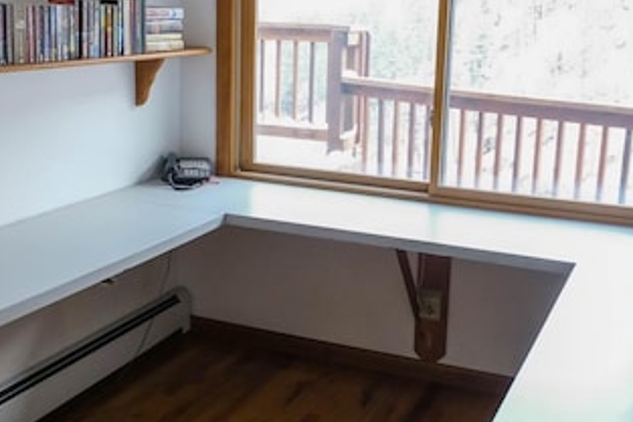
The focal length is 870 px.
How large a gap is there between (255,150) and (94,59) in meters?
0.93

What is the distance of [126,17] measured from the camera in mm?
2967

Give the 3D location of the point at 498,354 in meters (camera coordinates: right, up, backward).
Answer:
(0.69, -0.54, -3.26)

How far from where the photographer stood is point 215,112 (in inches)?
139

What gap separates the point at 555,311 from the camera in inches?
85.2

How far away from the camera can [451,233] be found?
2818 millimetres

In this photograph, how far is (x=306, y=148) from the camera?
3522 millimetres

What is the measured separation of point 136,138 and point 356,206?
91 cm

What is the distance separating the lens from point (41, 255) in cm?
250

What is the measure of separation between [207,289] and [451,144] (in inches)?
49.4

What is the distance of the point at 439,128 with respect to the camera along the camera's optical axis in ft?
10.5

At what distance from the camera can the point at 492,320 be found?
3246 mm

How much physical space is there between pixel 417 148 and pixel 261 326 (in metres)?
1.02

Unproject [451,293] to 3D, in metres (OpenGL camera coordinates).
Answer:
(0.52, -0.32, -3.29)

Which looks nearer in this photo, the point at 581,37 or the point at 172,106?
the point at 581,37

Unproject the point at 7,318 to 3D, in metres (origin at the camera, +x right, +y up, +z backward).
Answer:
(-0.75, -0.26, -2.12)

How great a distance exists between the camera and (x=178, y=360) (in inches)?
140

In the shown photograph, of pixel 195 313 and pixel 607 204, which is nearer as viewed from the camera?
pixel 607 204

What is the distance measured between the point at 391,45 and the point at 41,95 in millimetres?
1273

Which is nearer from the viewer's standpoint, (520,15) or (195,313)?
(520,15)

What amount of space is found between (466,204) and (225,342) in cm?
124
